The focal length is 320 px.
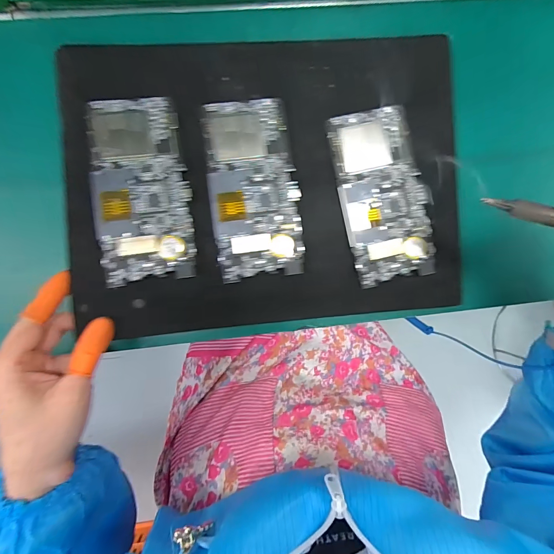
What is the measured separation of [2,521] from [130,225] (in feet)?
0.75

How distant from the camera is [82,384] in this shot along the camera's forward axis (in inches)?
9.75

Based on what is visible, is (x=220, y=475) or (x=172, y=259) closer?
(x=172, y=259)

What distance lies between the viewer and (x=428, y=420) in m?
0.40

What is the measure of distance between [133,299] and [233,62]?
0.23 m

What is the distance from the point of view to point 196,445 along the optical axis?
0.38 metres

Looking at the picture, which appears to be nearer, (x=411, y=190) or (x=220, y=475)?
(x=411, y=190)

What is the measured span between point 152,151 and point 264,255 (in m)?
0.13

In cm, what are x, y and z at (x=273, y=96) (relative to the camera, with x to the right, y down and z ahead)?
(-0.3, -16.0, 28.3)

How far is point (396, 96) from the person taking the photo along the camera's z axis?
0.29m

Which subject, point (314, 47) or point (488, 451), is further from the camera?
point (488, 451)

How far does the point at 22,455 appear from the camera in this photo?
0.23 metres

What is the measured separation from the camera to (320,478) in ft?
0.82

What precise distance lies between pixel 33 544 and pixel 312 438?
0.23m

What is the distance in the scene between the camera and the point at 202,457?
36.8 centimetres

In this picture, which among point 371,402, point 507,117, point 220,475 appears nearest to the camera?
point 220,475

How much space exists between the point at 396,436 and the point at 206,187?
0.34m

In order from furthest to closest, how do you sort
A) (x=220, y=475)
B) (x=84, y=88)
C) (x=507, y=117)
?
(x=507, y=117)
(x=220, y=475)
(x=84, y=88)

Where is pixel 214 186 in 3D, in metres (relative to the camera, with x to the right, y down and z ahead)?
(-0.054, -0.078, 0.277)

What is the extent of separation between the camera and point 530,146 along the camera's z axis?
1.419 feet

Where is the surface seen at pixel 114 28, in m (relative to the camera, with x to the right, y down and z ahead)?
(-0.143, -0.220, 0.283)

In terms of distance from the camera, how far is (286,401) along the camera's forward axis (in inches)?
14.68

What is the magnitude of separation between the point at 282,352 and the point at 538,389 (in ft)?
0.89
